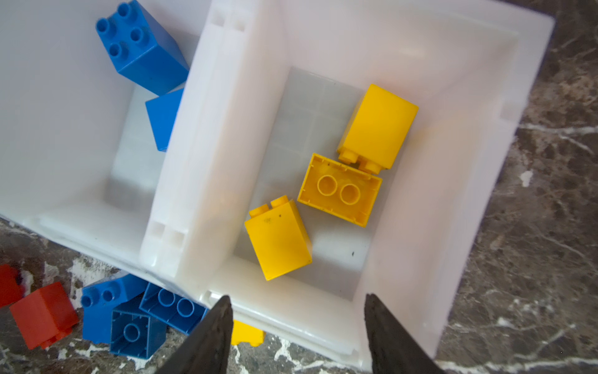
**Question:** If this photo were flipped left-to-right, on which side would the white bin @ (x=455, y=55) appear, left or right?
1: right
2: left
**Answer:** 2

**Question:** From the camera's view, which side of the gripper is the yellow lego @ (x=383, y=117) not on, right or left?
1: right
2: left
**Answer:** 2

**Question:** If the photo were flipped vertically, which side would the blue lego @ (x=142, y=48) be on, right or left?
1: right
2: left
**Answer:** 2

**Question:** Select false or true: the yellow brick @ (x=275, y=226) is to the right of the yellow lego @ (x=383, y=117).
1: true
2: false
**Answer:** 2

